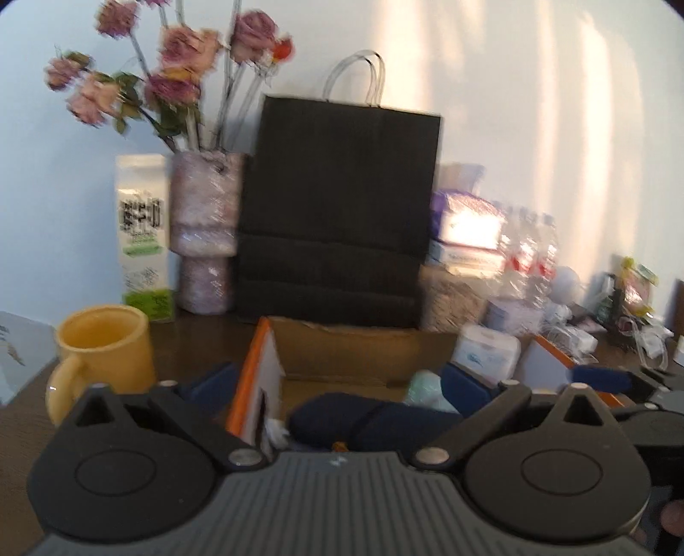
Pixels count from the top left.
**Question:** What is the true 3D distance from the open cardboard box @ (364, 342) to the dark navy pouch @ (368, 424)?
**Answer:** Approx. 12.1 cm.

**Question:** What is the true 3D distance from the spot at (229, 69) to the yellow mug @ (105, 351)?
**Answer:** Approx. 35.0 cm.

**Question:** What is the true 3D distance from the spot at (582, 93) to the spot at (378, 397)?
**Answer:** Approx. 77.8 cm.

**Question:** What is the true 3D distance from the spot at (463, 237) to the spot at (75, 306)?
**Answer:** Approx. 80.8 cm.

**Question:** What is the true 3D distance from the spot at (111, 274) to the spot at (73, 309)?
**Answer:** Approx. 17.5 cm.

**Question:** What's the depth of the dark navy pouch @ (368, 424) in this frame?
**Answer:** Approx. 21.3 cm.

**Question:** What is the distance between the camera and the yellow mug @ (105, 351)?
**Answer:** Approx. 20.3 cm.

